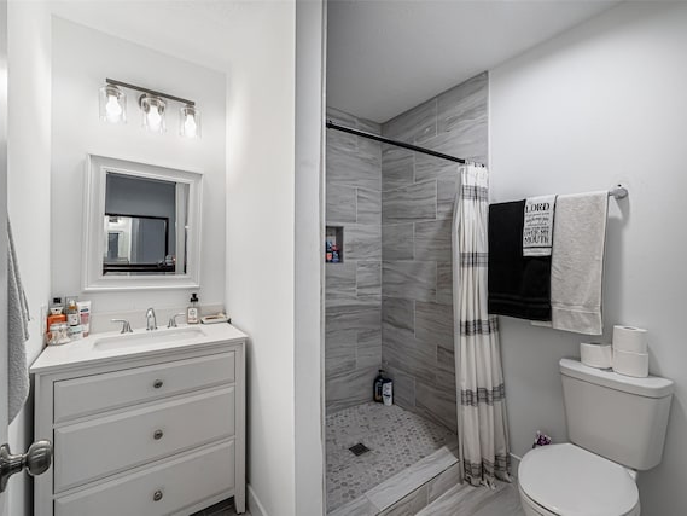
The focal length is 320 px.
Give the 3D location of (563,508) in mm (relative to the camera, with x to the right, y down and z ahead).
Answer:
(771, 874, 1067)

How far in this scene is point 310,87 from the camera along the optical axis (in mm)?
1267

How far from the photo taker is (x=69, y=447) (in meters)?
1.32

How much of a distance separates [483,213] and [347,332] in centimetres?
140

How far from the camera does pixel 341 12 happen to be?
5.10ft

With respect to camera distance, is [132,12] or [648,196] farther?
[132,12]

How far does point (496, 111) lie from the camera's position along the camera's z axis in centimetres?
191

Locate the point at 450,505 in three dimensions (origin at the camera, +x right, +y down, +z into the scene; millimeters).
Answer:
(568, 1298, 1630)

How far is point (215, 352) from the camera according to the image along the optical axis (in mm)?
1620

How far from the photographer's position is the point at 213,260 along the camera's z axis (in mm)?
2146

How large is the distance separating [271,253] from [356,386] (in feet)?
5.40

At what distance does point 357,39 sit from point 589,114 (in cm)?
126

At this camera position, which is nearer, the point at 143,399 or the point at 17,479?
the point at 17,479

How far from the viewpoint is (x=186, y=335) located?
188cm

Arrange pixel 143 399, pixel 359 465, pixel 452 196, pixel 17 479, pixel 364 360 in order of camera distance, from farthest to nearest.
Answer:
pixel 364 360 → pixel 452 196 → pixel 359 465 → pixel 143 399 → pixel 17 479

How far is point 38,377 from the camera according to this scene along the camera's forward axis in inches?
50.1

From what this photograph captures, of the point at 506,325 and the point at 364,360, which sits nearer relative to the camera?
the point at 506,325

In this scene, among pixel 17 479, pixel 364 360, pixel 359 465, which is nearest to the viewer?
pixel 17 479

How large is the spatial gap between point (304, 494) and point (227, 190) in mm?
1753

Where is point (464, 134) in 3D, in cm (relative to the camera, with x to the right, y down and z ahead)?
(82, -83, 209)

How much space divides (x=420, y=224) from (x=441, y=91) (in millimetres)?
949

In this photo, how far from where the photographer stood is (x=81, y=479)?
1.34m

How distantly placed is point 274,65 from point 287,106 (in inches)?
12.0
